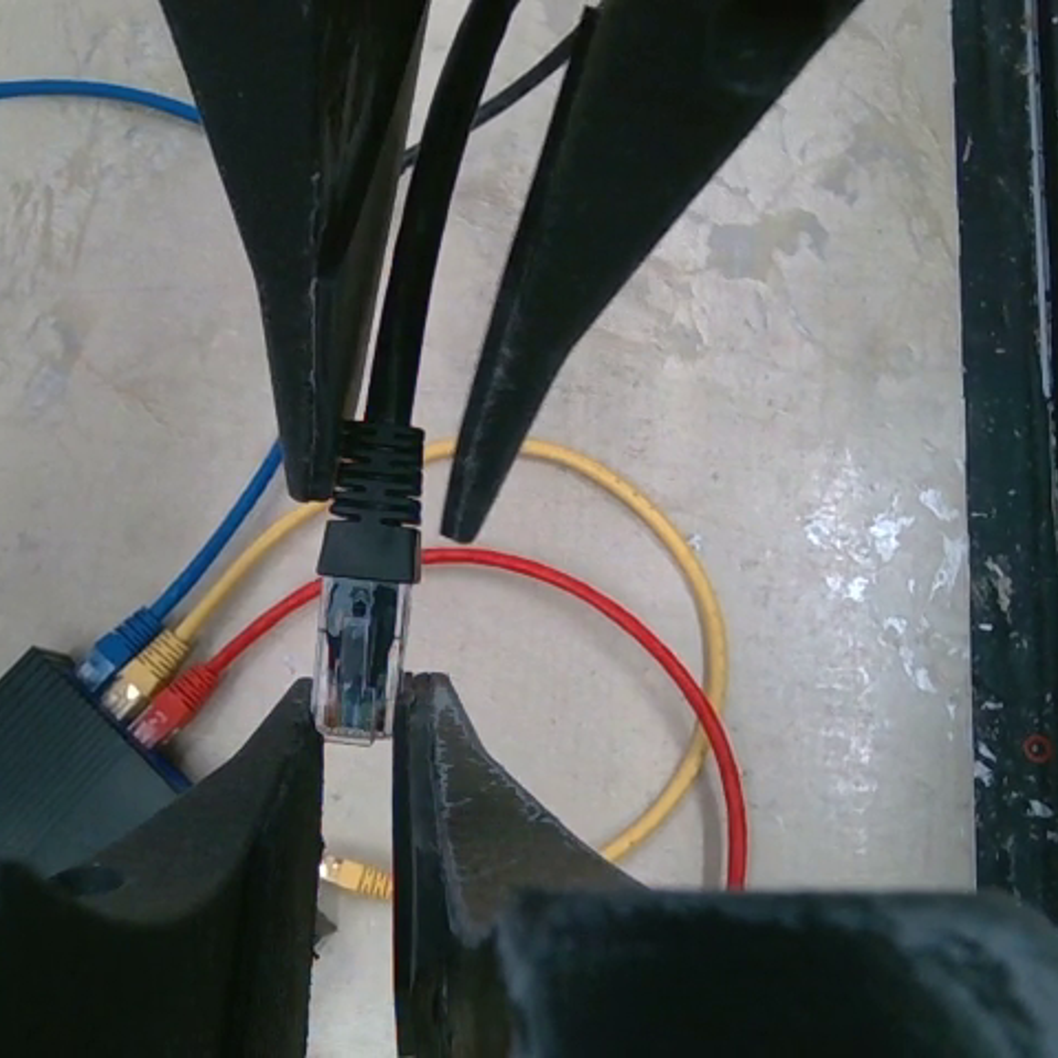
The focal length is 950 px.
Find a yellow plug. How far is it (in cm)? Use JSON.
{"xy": [142, 677], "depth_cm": 32.8}
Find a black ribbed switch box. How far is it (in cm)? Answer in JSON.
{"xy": [31, 787], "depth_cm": 31.1}
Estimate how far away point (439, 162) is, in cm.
12.7
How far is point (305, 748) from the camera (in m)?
0.112
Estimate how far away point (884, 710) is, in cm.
32.5
